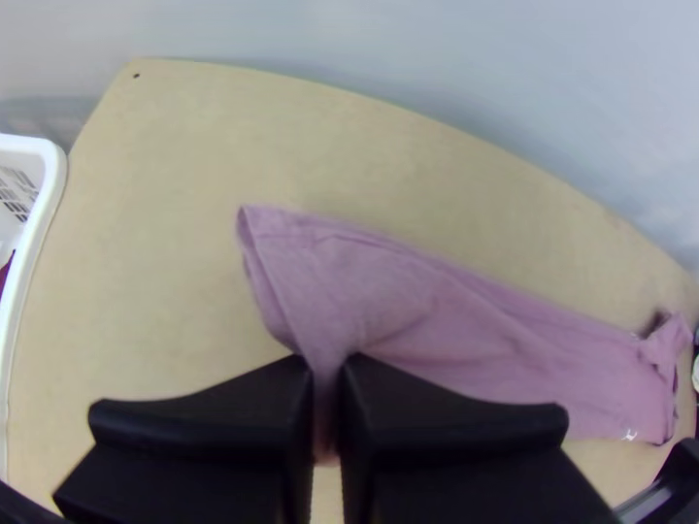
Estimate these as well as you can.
depth offset the shirt near x=506, y=353 relative to pixel x=133, y=361 (centimeters) = 4.7
depth offset pixel x=354, y=146 relative to pixel x=127, y=396 (centimeters) = 9.0
depth offset pixel x=401, y=84 relative to pixel x=170, y=375 (centimeters) = 9.5
